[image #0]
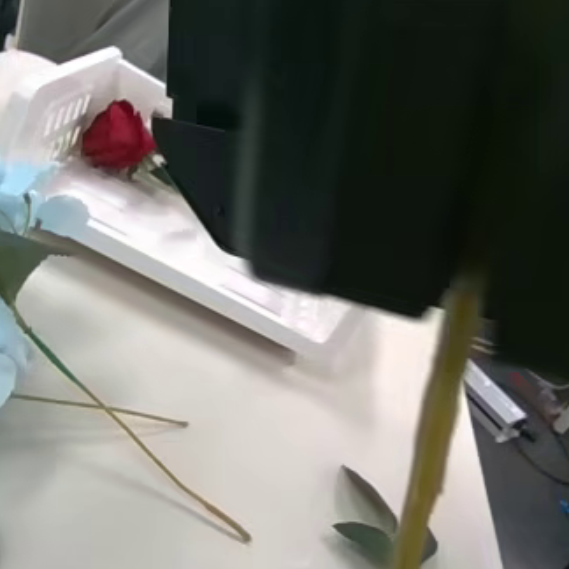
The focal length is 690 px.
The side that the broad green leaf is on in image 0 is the right.
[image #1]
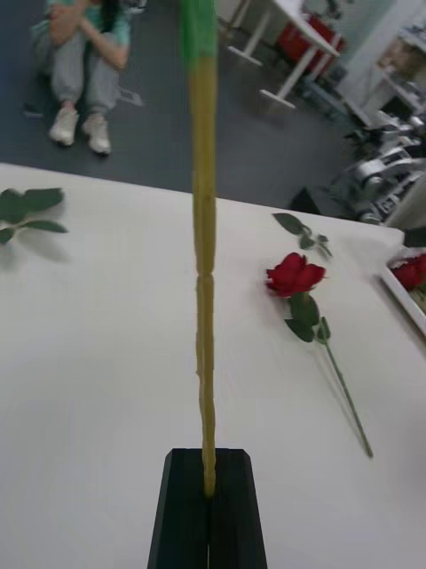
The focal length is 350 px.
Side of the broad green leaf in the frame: right.
